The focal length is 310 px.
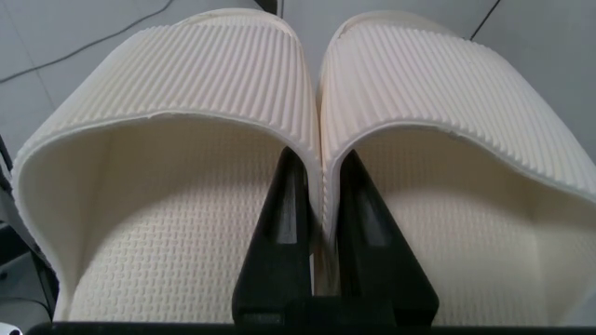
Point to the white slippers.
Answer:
(206, 140)

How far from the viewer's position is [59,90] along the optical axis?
0.668 meters
